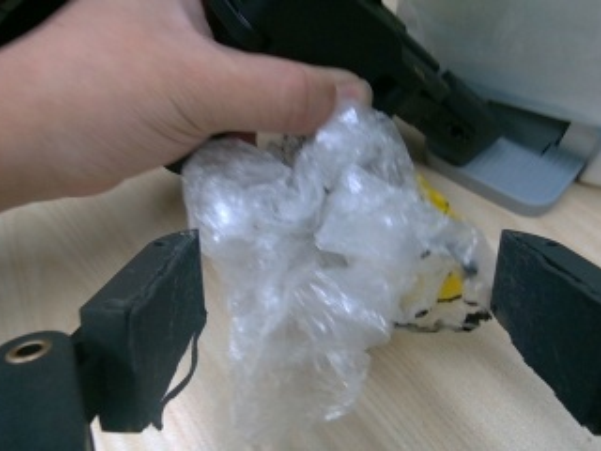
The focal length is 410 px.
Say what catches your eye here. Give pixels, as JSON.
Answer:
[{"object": "crumpled plastic wrapper", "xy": [327, 273]}]

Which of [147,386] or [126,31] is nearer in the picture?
[147,386]

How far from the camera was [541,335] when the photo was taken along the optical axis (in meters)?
0.081

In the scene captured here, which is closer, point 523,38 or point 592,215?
point 523,38

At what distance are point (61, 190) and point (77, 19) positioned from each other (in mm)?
52

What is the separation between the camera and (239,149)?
0.136 meters

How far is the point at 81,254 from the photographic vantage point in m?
0.195

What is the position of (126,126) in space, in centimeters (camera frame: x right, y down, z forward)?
(-5.1, -2.9, 12.1)

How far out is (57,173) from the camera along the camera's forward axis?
0.415ft

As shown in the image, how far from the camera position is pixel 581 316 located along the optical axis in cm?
7.0

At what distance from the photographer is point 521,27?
0.143 meters

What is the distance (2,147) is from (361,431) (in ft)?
0.462

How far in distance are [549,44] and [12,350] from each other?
17.3 cm

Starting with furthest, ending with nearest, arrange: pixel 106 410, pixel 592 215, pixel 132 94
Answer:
pixel 592 215 > pixel 132 94 > pixel 106 410

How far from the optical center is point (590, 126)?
0.164m

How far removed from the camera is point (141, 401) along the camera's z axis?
68mm

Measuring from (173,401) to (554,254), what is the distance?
132 millimetres

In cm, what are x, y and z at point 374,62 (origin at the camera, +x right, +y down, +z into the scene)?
(2.4, -5.2, 12.9)
